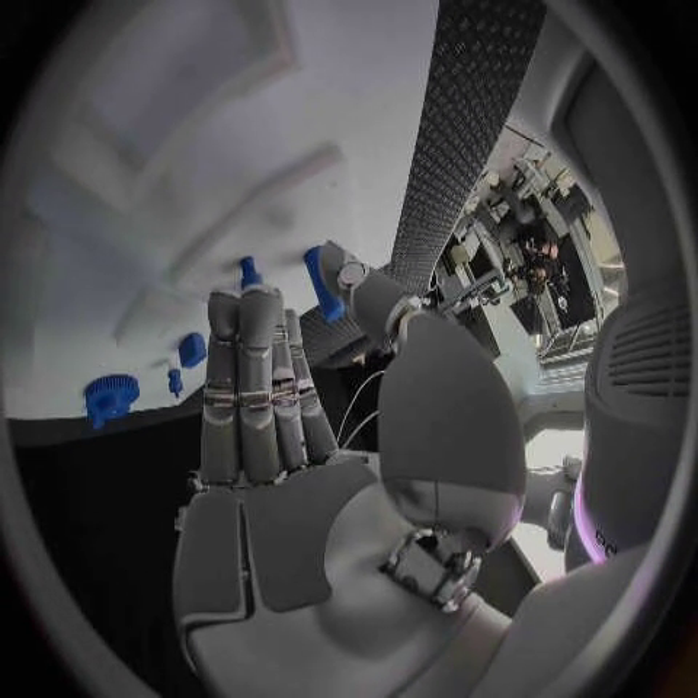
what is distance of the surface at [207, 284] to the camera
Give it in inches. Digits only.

4.2

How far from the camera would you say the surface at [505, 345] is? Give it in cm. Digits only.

286.0

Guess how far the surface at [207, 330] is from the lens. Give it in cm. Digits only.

14.6

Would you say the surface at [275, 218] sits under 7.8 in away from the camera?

Yes

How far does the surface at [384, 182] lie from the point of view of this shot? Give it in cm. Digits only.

11.5

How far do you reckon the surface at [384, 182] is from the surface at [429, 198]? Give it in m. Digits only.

0.072

